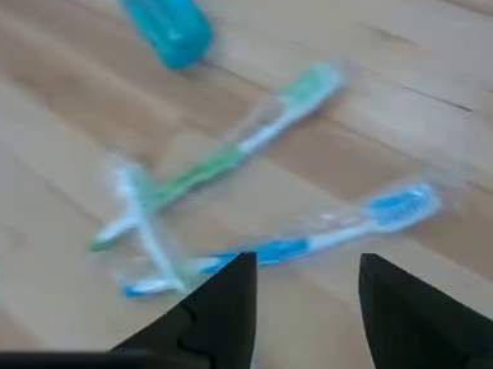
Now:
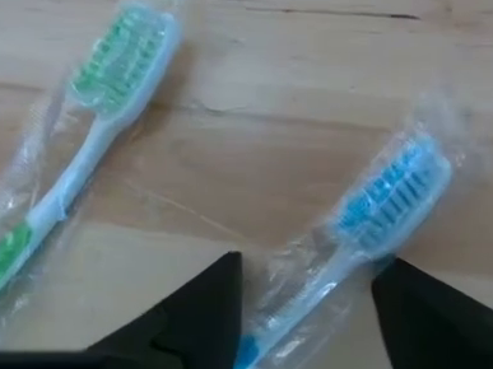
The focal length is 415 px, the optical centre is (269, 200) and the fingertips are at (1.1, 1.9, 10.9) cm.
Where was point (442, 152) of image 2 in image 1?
[435, 194]
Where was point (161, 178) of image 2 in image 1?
[305, 150]
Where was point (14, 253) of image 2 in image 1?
[229, 160]
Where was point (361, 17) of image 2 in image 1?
[440, 102]
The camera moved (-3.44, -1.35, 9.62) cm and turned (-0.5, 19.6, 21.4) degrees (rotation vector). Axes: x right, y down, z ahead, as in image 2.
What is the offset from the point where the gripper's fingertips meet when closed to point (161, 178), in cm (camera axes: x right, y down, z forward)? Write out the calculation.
In image 1: (305, 150)
Lens distortion: small
Corrected for the turn = (305, 150) rotated by (0.5, -19.6, -21.4) degrees = (141, 162)
Shift in x = 141 - 161 = -20 px
Pixels from centre = 141 - 269 = -128 px
Depth = (focal length · move right - pixels from centre · move ahead) / shift = (415 · (-3.44) - (-128) · 9.62) / (-20) = (-1427.6 - (-1231.36)) / (-20) = -196.24 / (-20) = 9.8 cm
Right of the camera = (x - centre x) · depth / focal length = (161 - 269) · 9.8 / 415 = -2.6 cm
Down from the camera = (y - centre y) · depth / focal length = (178 - 200) · 9.8 / 415 = -0.5 cm
From the fingertips = (right, down, depth) - fingertips = (-2.6, -0.5, 9.8) - (1.1, 1.9, 10.9) = (-3.7, -2.4, -1.1) cm
Between the fingers? no
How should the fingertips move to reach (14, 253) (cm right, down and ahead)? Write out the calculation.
In image 1: (229, 160)
Lens distortion: small
Corrected for the turn = (229, 160) rotated by (0.5, -19.6, -21.4) degrees = (63, 200)
Shift in y = 200 - 253 = -53 px
Pixels from centre = 200 - 200 = 0 px
Depth = (focal length · move down - pixels from centre · move ahead) / shift = (415 · (-1.35) - 0 · 9.62) / (-53) = (-560.25 - 0) / (-53) = -560.25 / (-53) = 10.6 cm
Right of the camera = (x - centre x) · depth / focal length = (14 - 269) · 10.6 / 415 = -6.5 cm
Down from the camera = (y - centre y) · depth / focal length = (253 - 200) · 10.6 / 415 = 1.4 cm
From the fingertips = (right, down, depth) - fingertips = (-6.5, 1.4, 10.6) - (1.1, 1.9, 10.9) = (-7.6, -0.5, -0.3) cm
Between the fingers? no
